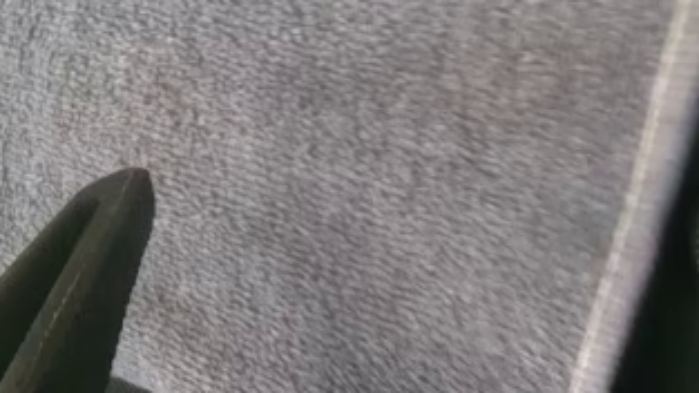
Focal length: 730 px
### I want to know how far the spot at <599, 327> is from the camera. [mm] Number only.
129

### In three-dimensional space, how far apart are the spot at <628, 94> and the spot at <639, 224>, in mm? Number only.
22

### Are the camera and the spot at <345, 282> separated by more than 90mm? Answer yes or no.
Yes.

### Depth reading at the spot at <639, 224>, in mm? Number only.
122

### Let me know how far beyond the spot at <628, 94> the spot at <115, 99> sits along the viewing direction. [mm] Number only.
42

### Please determine whether the spot at <184, 266> is closer to the camera than the spot at <510, 92>. Answer yes or no.
No.

### How far are the spot at <510, 92> and the spot at <115, 99> from each other, in mm? Number only.
87

